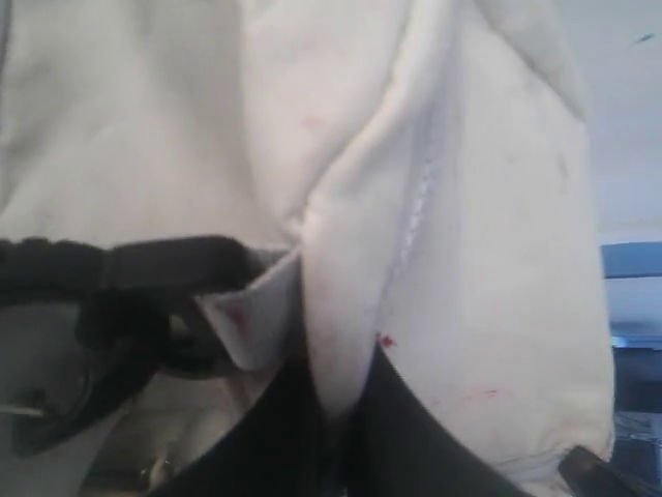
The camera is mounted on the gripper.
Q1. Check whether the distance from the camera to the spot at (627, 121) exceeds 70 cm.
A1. no

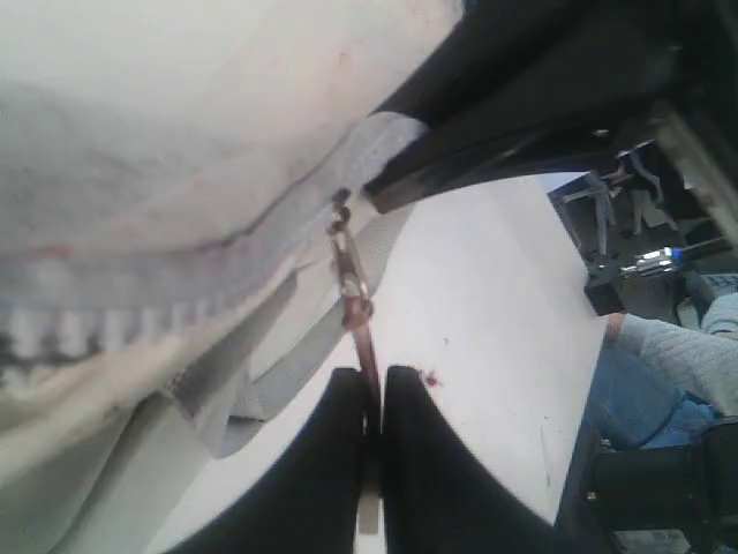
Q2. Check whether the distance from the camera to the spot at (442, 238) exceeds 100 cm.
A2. no

